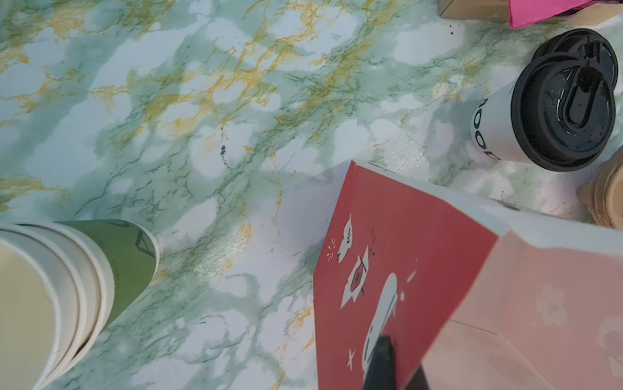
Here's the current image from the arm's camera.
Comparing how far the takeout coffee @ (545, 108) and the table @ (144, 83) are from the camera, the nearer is the takeout coffee.
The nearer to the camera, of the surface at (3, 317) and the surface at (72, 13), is the surface at (3, 317).
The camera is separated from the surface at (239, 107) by 34.0 centimeters.
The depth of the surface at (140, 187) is 34.5 centimeters.
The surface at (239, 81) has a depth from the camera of 33.9 centimeters.
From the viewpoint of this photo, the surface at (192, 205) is 34.6 centimeters away.
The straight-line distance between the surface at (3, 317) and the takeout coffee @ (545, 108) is 32.8 centimeters.
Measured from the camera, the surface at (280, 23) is 33.5 centimeters away.
